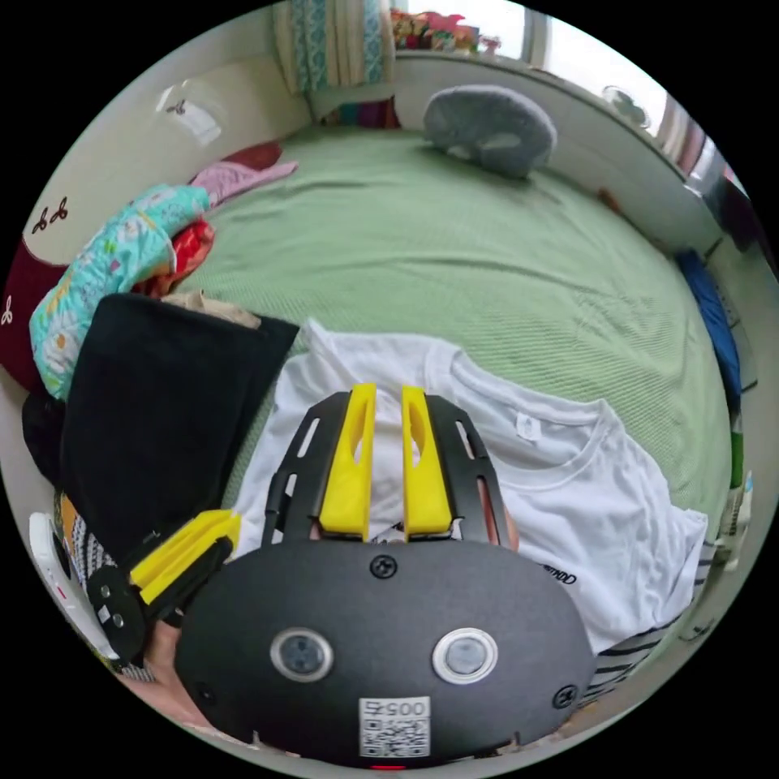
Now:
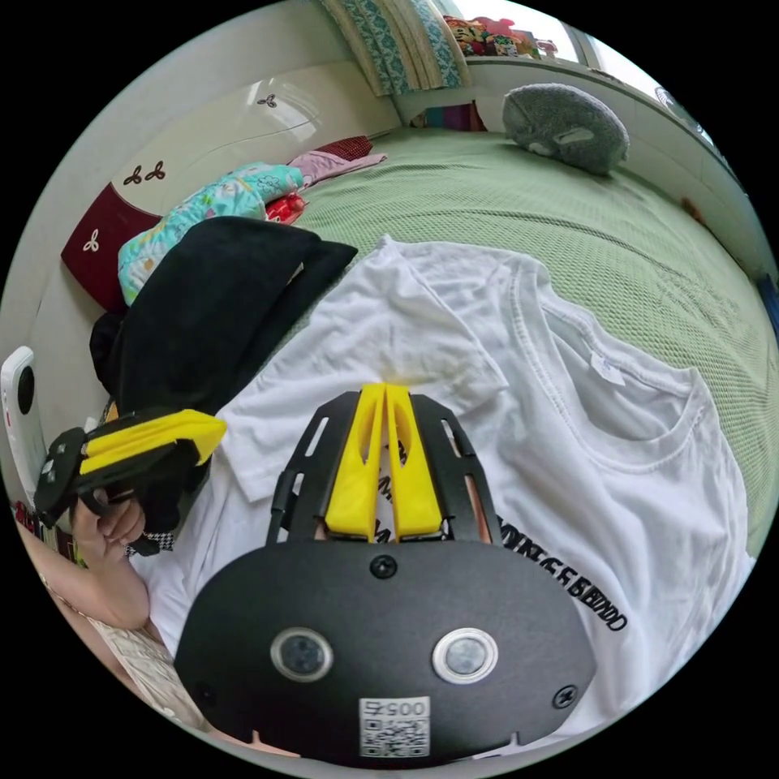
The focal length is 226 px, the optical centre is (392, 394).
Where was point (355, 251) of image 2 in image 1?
[296, 328]
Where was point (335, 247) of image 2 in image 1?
[277, 328]
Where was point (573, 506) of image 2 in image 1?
[511, 521]
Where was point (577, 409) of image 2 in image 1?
[505, 462]
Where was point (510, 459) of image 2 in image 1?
hidden
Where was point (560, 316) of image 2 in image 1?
[487, 393]
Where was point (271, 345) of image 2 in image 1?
[240, 445]
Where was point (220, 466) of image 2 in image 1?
hidden
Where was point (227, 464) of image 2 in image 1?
hidden
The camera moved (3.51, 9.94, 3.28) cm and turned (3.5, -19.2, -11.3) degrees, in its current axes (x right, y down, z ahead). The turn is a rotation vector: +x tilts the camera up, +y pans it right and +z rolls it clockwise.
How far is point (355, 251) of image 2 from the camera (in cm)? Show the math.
Match in image 1: (296, 328)
Lens distortion: too large to triangulate
Estimated depth ≈ 24.3 cm
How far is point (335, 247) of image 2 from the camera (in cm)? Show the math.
Match in image 1: (277, 328)
Lens distortion: too large to triangulate
Estimated depth ≈ 23.8 cm
